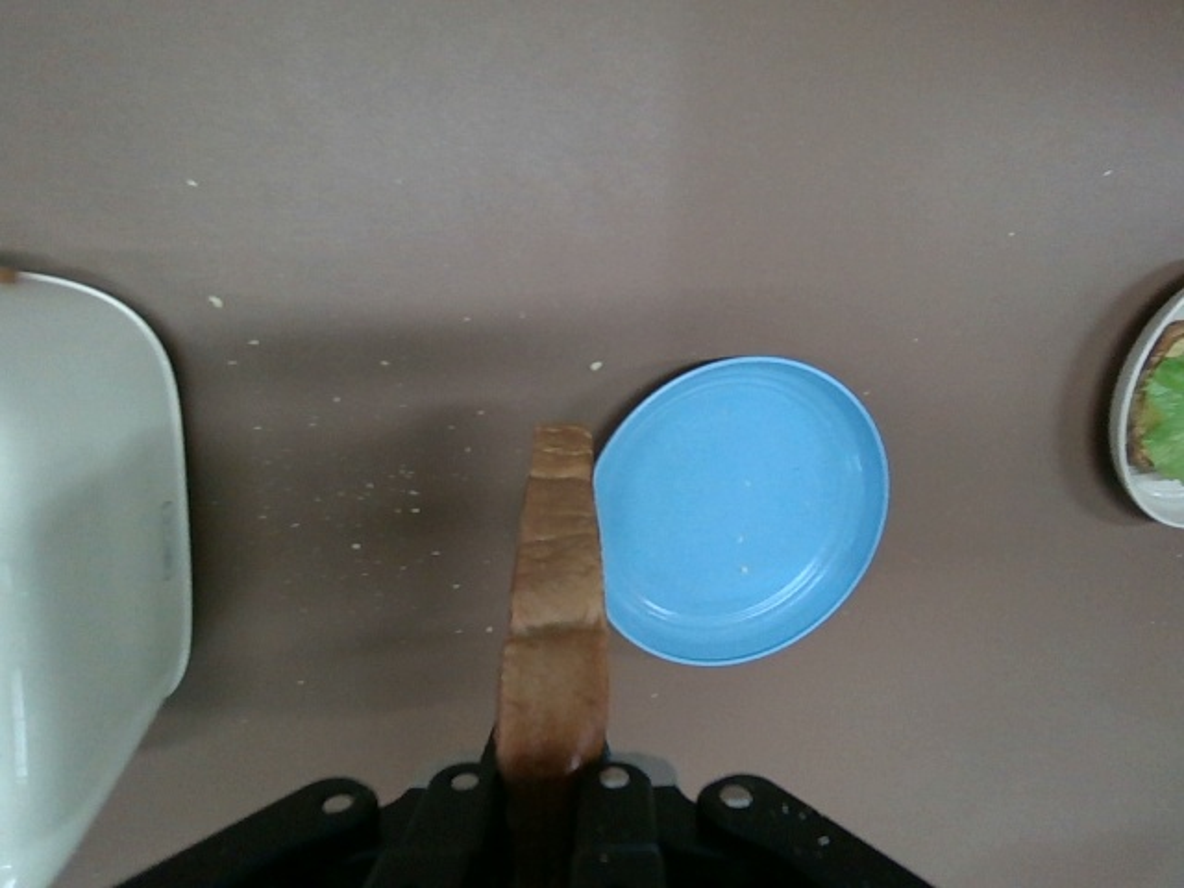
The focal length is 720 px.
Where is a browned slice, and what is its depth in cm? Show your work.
Location: (552, 692)
Edge pixels: (503, 653), (605, 660)
Span in the image = sqrt((605 - 503)^2 + (660 - 653)^2) = 102 px
Real span: about 1.8 cm
Distance from the camera = focal length * real span / span in the image = 720 * 1.8 / 102 = 12.7 cm
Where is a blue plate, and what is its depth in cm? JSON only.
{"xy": [742, 485], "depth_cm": 44.6}
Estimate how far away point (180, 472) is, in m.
0.35
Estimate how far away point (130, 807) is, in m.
0.42
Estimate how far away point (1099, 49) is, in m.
0.43
